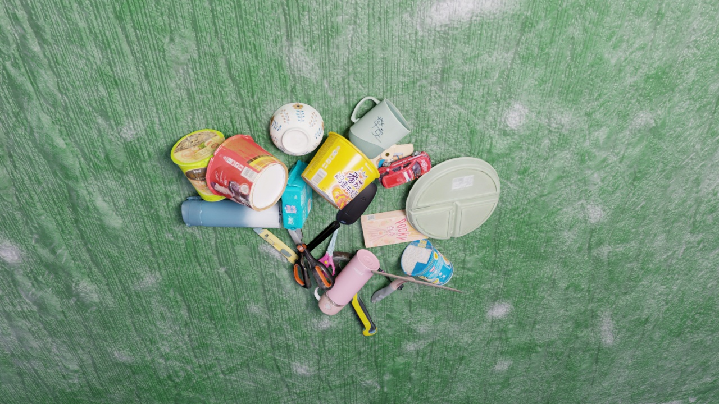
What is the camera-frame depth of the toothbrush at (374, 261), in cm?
133.7
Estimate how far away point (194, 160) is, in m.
1.015
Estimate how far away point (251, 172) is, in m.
0.973
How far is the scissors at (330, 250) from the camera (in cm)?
126.0
